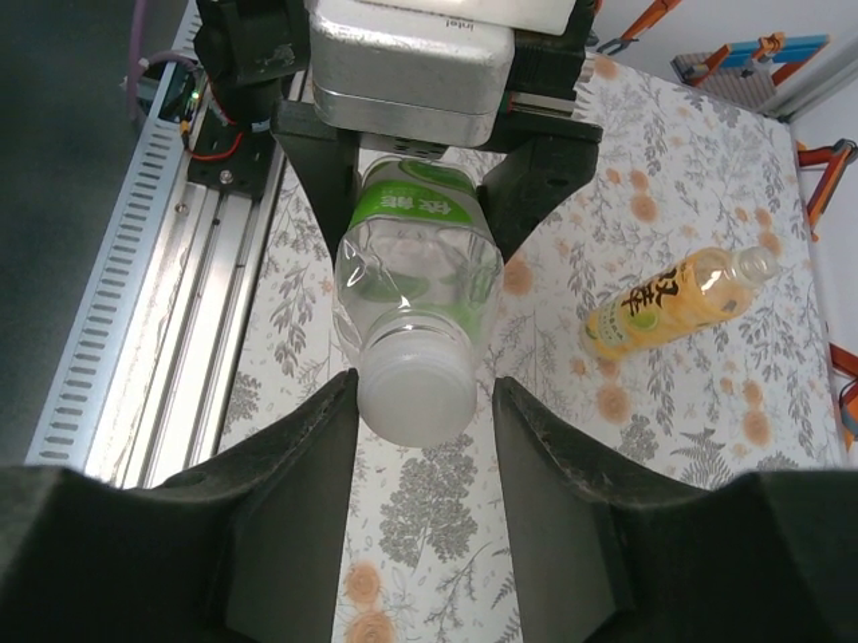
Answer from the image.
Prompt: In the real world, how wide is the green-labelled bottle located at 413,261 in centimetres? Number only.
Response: 5.4

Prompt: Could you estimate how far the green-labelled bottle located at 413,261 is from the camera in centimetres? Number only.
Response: 17.0

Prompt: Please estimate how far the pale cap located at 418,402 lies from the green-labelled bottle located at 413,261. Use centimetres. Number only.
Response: 5.0

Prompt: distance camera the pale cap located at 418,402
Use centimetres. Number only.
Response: 14.2

